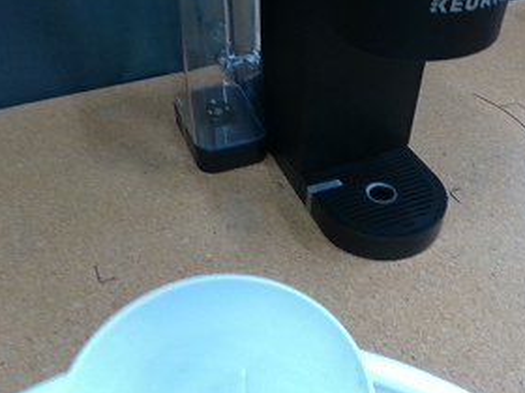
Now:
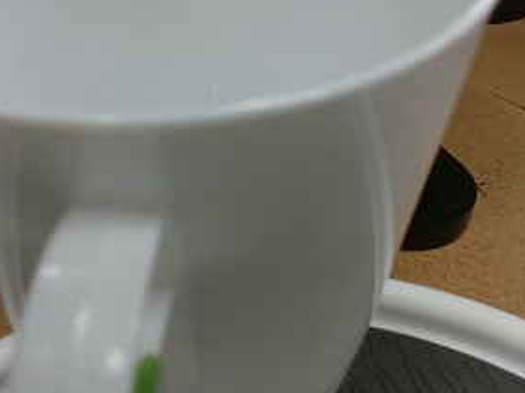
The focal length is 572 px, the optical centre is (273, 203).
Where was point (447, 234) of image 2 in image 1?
[418, 244]
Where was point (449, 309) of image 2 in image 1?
[373, 370]
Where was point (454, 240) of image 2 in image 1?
[425, 249]
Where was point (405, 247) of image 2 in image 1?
[378, 257]
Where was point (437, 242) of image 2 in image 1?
[409, 251]
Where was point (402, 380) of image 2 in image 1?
out of view
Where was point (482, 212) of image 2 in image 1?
[454, 219]
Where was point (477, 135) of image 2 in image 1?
[453, 138]
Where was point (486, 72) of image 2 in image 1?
[466, 69]
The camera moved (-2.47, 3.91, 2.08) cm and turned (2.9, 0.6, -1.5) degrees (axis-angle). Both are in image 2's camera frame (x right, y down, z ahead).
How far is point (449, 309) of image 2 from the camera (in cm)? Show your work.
In image 1: (373, 370)
Lens distortion: small
Corrected for the turn = (373, 370) rotated by (-2.9, -0.6, 1.5) degrees = (364, 404)
Disparity in y = 404 − 309 = 95 px
Pixels from centre = 404 − 203 = 201 px
Depth = (focal length × move down − pixels from centre × move ahead) / disparity = (572 × 3.91 − 201 × 2.08) / 95 = (2236.52 − 418.08) / 95 = 1818.44 / 95 = 19.1 cm
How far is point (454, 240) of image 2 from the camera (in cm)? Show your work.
In image 1: (425, 249)
Lens distortion: small
Corrected for the turn = (425, 249) rotated by (-2.9, -0.6, 1.5) degrees = (418, 282)
Disparity in y = 282 − 240 = 42 px
Pixels from centre = 282 − 203 = 79 px
Depth = (focal length × move down − pixels from centre × move ahead) / disparity = (572 × 3.91 − 79 × 2.08) / 42 = (2236.52 − 164.32) / 42 = 2072.2 / 42 = 49.3 cm
